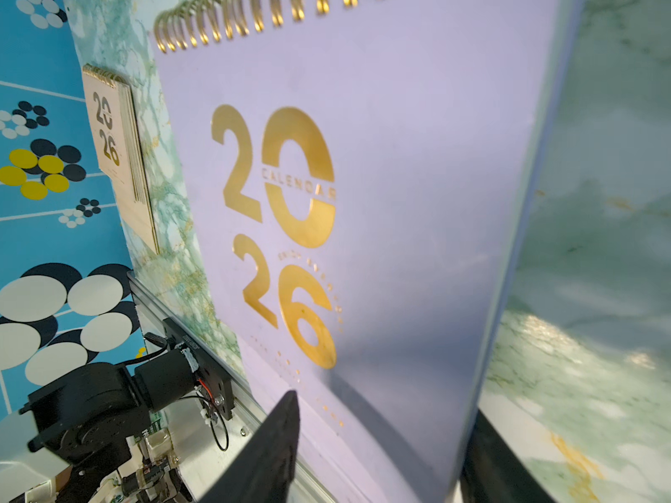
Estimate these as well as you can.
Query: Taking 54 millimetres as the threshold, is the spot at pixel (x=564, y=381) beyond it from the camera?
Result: yes
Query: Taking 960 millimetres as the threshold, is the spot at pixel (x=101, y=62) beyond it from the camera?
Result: no
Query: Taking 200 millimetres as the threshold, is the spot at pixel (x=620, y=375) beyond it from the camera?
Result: no
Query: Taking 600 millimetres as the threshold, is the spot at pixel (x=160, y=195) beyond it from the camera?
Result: no
